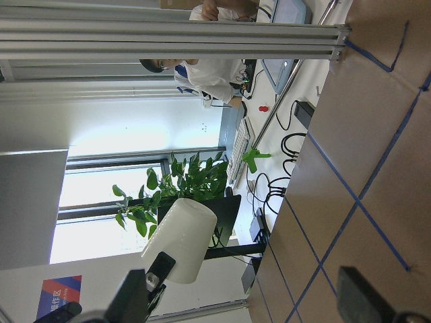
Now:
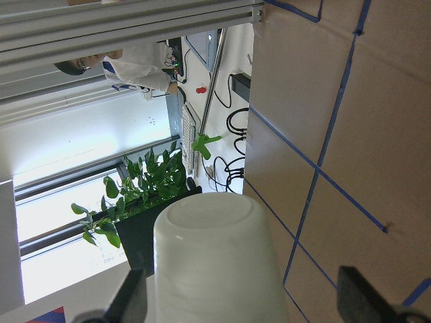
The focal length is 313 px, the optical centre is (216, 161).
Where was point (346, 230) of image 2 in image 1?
[371, 263]
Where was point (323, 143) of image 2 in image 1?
[369, 179]
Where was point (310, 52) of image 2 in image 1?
[376, 96]
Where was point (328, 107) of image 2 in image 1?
[381, 147]
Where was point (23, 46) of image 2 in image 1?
[145, 40]
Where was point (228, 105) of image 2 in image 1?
[286, 128]
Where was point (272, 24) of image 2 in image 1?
[347, 65]
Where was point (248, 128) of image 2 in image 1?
[301, 151]
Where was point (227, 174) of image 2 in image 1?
[268, 191]
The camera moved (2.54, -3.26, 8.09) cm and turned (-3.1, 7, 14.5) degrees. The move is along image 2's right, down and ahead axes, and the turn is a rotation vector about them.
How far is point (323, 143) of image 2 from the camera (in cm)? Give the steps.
Match in image 1: (369, 179)
Lens distortion: small
Without the rotation = (369, 179) rotated by (3.1, -7, -14.5) degrees = (322, 129)
Disparity in y = 129 - 143 = -14 px
Pixels from centre = 129 - 161 = -32 px
Depth = (focal length × move down - pixels from centre × move ahead) / disparity = (313 × (-3.26) - (-32) × 8.09) / (-14) = (-1020.38 - (-258.88)) / (-14) = -761.5 / (-14) = 54.4 cm
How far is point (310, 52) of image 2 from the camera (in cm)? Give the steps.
Match in image 1: (376, 96)
Lens distortion: small
Without the rotation = (376, 96) rotated by (3.1, -7, -14.5) degrees = (311, 50)
Disparity in y = 50 - 52 = -2 px, too small to triangulate
Depth by eye ≈ 50.5 cm
